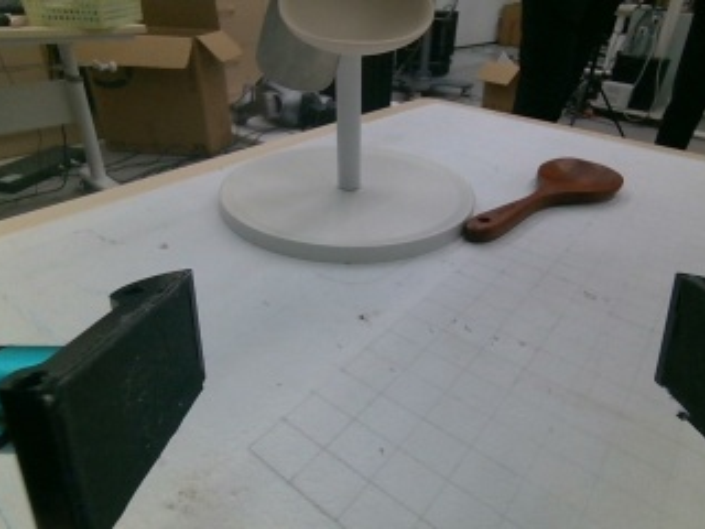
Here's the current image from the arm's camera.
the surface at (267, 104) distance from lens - 250.2 centimeters.
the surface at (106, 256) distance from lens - 32.3 centimeters.
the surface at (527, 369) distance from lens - 23.8 centimeters.
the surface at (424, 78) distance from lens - 376.5 centimeters.
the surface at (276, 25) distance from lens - 30.6 centimeters.
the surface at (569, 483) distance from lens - 18.4 centimeters.
